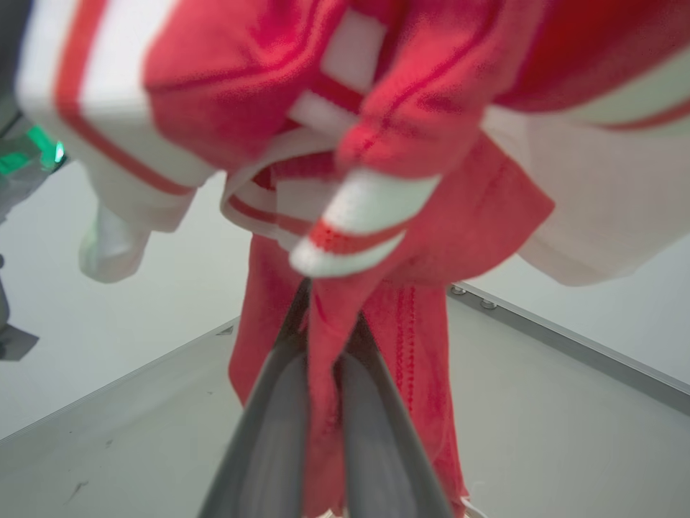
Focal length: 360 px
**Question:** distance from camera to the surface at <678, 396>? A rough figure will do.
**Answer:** 65 centimeters.

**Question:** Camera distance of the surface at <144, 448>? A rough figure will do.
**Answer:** 50 centimeters.

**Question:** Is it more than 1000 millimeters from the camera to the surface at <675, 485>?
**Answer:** No.

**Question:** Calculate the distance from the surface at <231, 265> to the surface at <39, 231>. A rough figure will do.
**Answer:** 36 centimeters.

